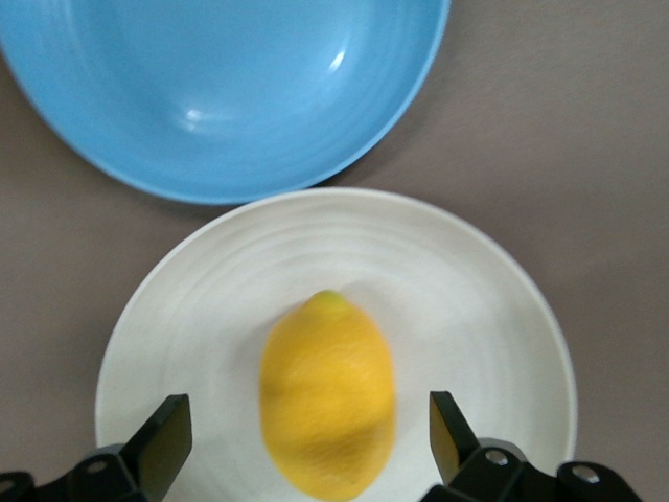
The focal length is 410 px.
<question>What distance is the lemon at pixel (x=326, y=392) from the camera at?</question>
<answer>It's roughly 173 millimeters from the lens.</answer>
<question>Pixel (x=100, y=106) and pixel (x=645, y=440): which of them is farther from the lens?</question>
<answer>pixel (x=645, y=440)</answer>
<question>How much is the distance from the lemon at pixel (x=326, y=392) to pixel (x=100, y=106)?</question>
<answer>That's roughly 163 millimeters.</answer>
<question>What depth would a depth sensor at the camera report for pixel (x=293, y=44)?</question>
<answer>About 192 millimeters from the camera.</answer>
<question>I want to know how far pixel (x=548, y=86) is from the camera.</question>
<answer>The depth is 201 millimeters.</answer>
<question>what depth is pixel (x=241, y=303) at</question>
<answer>Approximately 199 millimeters.</answer>
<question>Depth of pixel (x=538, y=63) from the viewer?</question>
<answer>It's about 200 millimeters away.</answer>
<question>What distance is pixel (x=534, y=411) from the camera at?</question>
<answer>Close to 192 millimeters.</answer>
